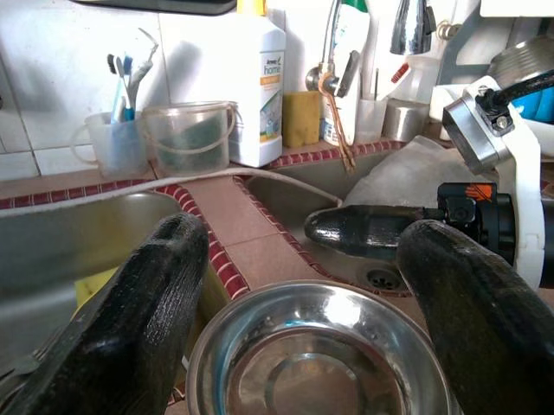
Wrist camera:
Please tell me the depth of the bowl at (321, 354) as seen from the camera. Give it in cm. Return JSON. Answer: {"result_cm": 24.1}
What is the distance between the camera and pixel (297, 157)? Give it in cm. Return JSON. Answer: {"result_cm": 59.0}
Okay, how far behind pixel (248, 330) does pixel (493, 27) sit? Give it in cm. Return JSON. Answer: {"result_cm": 50.1}
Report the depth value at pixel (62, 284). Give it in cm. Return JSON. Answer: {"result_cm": 47.8}
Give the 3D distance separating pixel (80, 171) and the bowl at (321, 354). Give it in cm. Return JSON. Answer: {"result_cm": 44.3}
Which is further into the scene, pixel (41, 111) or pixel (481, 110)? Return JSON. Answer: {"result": "pixel (41, 111)"}
